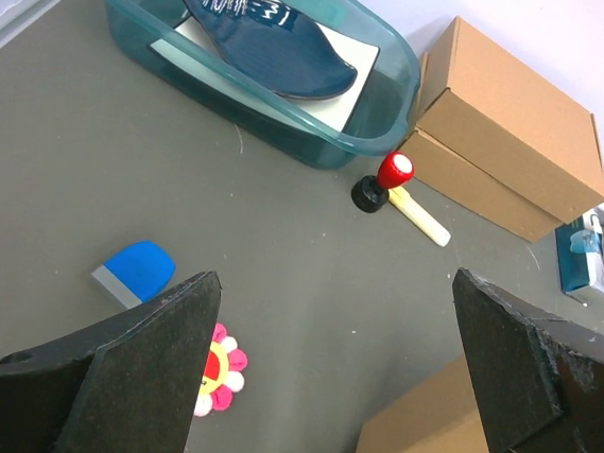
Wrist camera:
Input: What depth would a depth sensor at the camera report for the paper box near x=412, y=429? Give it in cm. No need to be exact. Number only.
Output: 29
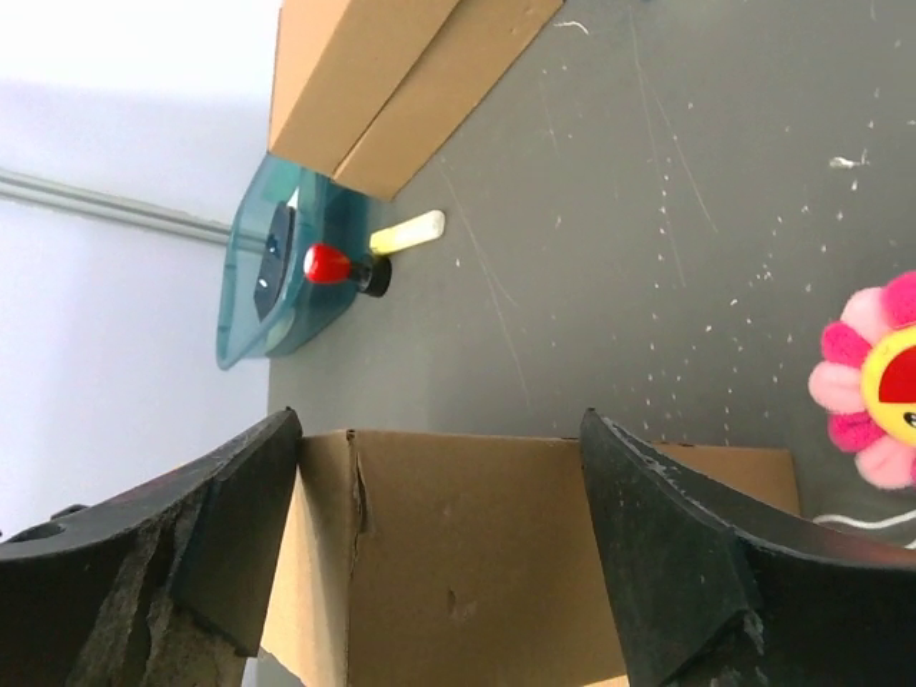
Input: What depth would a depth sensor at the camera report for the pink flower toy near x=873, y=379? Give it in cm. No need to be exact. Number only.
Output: 18
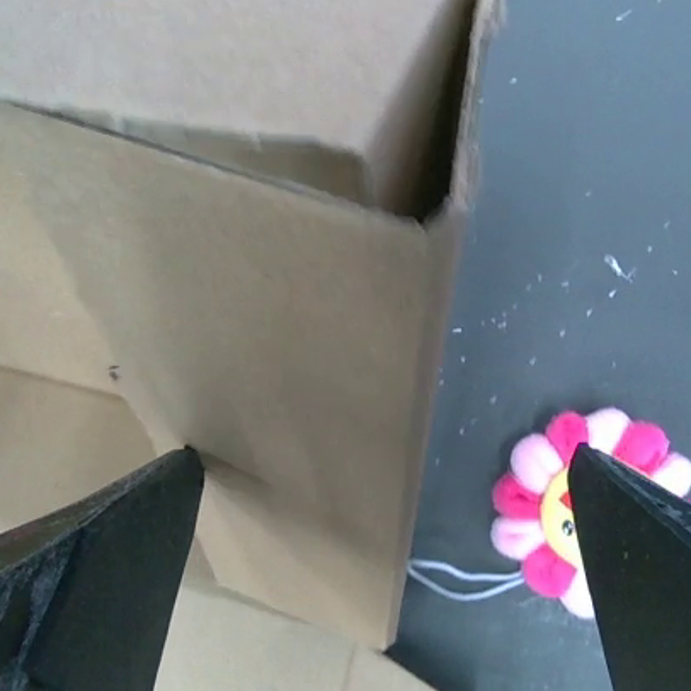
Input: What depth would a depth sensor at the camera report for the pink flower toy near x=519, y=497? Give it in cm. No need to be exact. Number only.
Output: 24
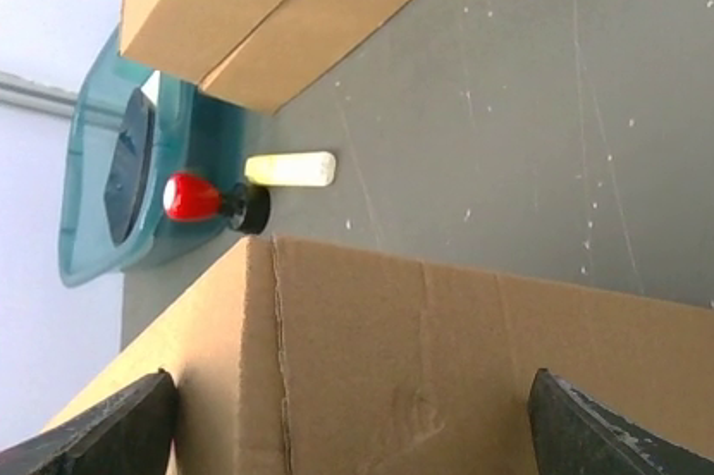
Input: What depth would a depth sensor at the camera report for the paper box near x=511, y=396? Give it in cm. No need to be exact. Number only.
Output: 15
